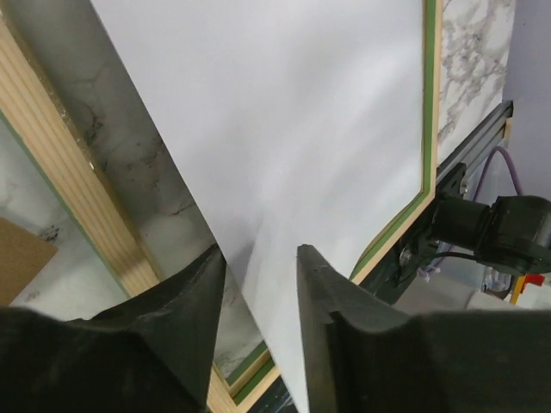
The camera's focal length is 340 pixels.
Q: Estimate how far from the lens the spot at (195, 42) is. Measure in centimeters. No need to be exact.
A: 16 centimeters.
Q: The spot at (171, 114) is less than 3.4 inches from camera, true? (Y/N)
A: N.
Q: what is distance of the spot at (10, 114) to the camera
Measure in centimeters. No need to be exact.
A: 11 centimeters.
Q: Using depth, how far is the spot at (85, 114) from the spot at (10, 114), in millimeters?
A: 34 millimeters.
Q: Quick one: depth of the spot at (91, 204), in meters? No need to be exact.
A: 0.14 meters.
